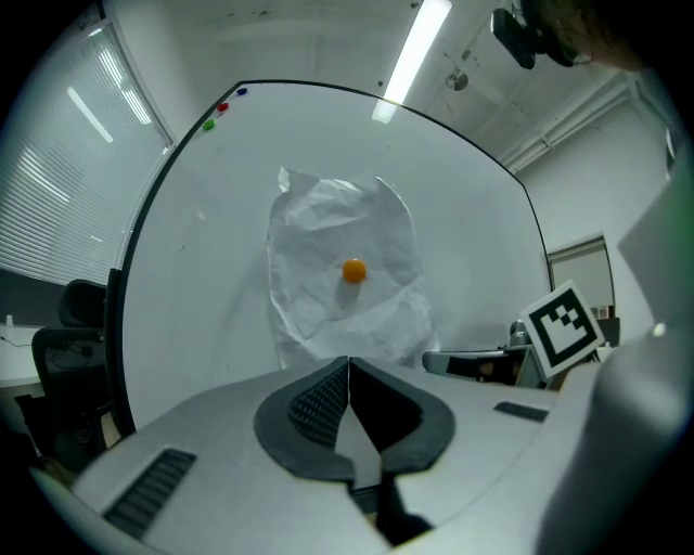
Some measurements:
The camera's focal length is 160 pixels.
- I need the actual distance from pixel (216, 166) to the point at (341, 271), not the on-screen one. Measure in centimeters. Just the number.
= 26.2
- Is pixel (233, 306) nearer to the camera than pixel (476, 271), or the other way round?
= pixel (233, 306)
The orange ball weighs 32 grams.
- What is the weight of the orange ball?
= 32 grams
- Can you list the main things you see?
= I see a small orange ball, a crumpled white sheet, a whiteboard with colored magnets, a black-and-white square marker, a black chair, window blinds and a ceiling light.
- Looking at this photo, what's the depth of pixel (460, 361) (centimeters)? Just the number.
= 15.0
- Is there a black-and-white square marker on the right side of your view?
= Yes, a black-and-white square marker is on the right.
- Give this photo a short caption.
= Orange ball on a crumpled white sheet
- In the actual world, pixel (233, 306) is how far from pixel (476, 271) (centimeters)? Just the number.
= 39.0
